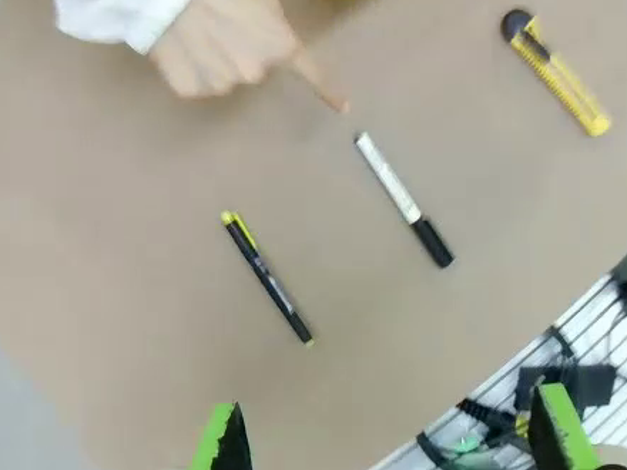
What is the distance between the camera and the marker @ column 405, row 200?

43.1 centimetres

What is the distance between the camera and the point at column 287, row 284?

44.1 centimetres

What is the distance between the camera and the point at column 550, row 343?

59.5 centimetres

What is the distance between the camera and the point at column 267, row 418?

45.3 centimetres

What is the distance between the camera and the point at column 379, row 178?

43.5 centimetres

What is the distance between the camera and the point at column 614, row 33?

43.2 centimetres

